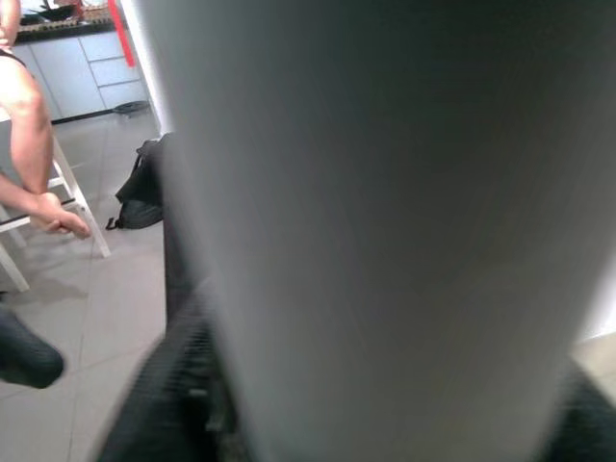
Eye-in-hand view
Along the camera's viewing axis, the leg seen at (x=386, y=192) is 5 centimeters out.
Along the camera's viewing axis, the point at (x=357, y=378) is 6 centimeters out.
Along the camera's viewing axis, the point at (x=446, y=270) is 5 centimeters out.
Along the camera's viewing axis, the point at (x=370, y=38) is 4 centimeters out.
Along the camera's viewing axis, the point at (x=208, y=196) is 6 centimeters out.
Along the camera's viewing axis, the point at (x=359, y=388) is 7 centimeters out.
